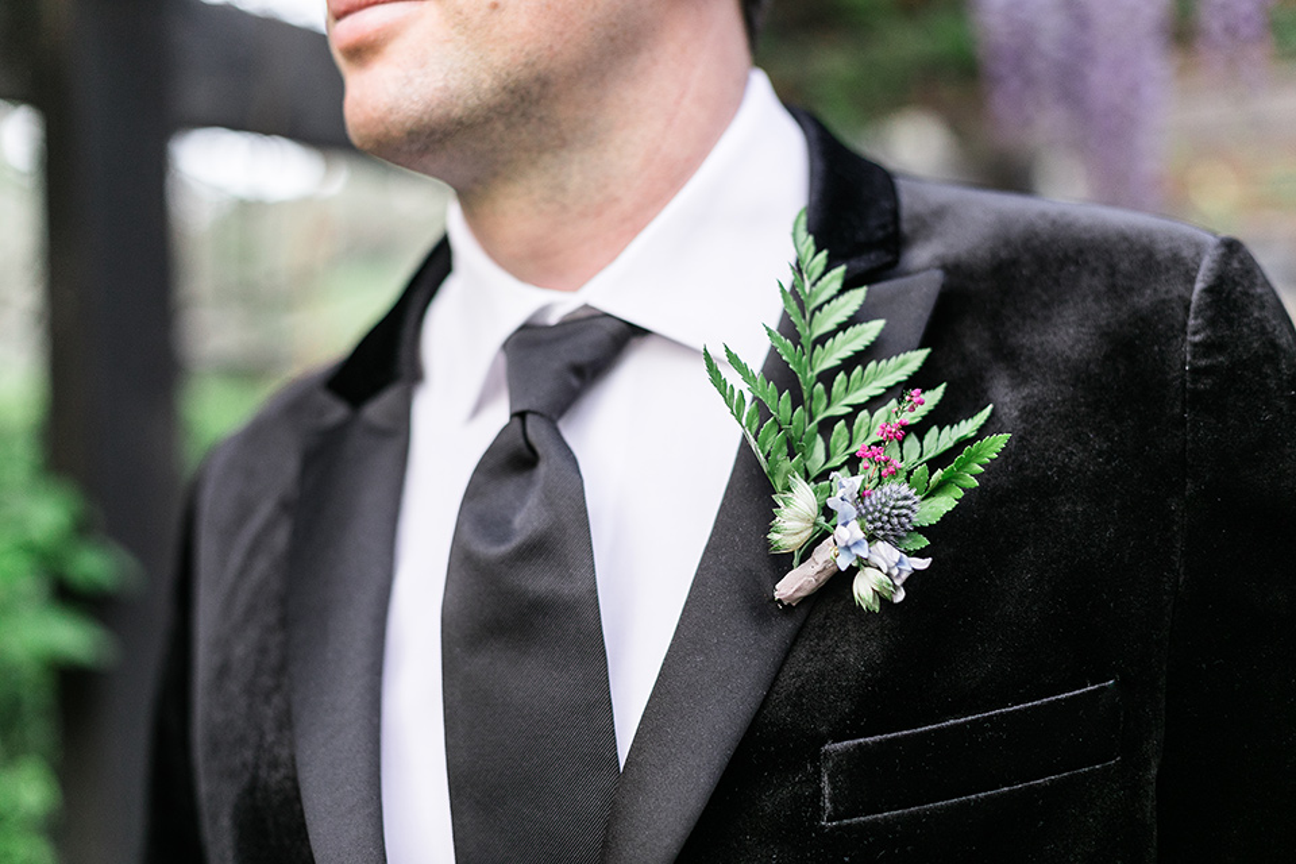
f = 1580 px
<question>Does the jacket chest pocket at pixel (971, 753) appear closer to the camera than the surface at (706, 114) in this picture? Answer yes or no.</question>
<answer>Yes</answer>
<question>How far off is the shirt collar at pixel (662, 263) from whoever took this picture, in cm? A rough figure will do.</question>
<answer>Somewhere near 54 cm.</answer>
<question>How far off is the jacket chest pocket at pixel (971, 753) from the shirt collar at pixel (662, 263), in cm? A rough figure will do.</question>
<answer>About 19 cm.</answer>
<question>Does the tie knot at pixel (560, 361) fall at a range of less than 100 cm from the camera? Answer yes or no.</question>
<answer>Yes</answer>
